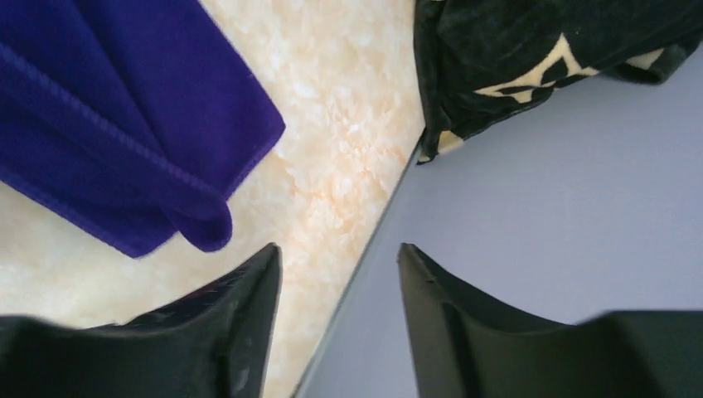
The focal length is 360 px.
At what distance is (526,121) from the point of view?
48.7 cm

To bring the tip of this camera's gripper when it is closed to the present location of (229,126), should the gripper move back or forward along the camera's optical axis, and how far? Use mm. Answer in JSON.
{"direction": "forward", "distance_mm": 85}

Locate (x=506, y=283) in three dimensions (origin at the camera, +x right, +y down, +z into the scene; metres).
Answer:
(0.164, 0.088, 0.380)

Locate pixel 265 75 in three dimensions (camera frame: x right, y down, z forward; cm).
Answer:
(-6.3, -9.1, 26.0)

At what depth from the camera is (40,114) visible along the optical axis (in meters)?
0.163

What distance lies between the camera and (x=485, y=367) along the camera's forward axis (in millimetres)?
61

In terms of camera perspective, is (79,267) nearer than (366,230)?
Yes

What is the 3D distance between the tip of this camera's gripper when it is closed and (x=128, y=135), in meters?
0.136

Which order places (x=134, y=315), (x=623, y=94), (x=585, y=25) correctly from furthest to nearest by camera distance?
(x=623, y=94), (x=585, y=25), (x=134, y=315)

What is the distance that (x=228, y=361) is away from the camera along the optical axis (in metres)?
0.083

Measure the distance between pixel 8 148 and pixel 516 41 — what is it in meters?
0.409

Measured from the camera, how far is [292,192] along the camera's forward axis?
297 millimetres

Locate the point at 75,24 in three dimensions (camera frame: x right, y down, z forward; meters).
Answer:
(-0.135, -0.086, 0.173)

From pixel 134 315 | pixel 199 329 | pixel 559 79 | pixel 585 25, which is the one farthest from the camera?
pixel 559 79

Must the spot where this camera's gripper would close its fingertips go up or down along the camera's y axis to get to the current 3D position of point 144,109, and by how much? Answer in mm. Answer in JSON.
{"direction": "up", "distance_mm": 72}

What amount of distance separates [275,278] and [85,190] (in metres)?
0.126

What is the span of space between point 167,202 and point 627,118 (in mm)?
488

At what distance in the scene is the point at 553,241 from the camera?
1.250 ft

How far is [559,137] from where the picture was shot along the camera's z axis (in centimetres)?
44.8

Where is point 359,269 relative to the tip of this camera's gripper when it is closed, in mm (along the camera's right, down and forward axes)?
(12, 57, 257)

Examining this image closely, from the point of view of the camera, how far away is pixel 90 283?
195 mm

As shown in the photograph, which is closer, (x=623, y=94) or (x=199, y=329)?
(x=199, y=329)

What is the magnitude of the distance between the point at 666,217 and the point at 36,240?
19.14 inches

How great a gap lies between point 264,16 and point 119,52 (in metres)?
0.104

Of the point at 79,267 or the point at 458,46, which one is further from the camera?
the point at 458,46

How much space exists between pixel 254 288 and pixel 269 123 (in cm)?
17.0

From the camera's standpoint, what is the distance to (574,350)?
4.2 centimetres
